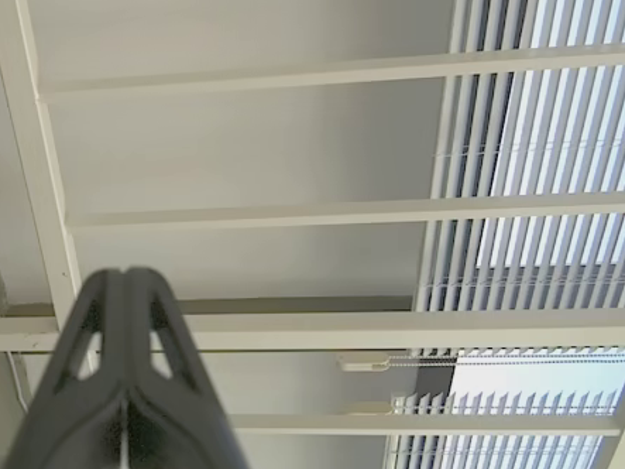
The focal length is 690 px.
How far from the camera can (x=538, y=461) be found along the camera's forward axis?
129.3 cm

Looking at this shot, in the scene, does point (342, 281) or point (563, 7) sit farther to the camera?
point (342, 281)

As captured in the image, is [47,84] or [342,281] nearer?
[47,84]

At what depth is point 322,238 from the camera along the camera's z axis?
47.69 inches

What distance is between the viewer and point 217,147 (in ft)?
3.672

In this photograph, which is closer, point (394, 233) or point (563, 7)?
point (563, 7)

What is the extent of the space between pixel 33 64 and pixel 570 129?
2.148 ft

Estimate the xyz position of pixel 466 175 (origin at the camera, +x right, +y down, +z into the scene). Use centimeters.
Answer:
(18.9, -7.5, 98.3)

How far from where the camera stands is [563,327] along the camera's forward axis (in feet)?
3.523

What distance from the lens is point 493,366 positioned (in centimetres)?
123.8

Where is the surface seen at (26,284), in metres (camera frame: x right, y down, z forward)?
(-0.496, 0.089, 1.145)

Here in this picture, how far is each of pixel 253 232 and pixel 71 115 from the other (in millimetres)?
365

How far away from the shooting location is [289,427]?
114.0cm

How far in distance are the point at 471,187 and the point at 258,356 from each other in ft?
1.621

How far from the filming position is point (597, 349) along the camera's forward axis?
1114mm

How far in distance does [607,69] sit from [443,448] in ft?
2.134

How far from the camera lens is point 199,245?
3.935ft

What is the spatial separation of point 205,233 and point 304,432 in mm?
364

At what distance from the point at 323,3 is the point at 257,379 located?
26.04 inches

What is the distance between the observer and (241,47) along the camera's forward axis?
1033 mm

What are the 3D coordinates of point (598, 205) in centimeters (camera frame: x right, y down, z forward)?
(33.6, -3.4, 96.5)
